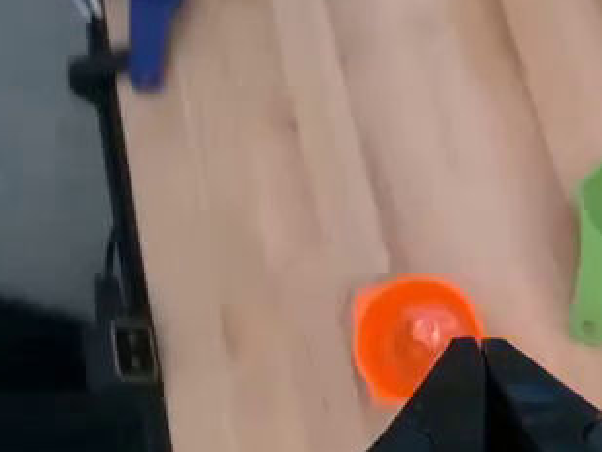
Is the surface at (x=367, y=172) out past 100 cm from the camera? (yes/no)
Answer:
no
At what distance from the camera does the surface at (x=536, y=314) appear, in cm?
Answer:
43.0 cm
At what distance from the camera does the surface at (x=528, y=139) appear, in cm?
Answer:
46.2 cm
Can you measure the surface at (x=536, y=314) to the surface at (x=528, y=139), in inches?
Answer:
5.2 in
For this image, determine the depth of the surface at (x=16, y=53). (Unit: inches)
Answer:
26.9 in
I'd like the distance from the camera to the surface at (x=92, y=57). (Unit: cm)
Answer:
60.7 cm
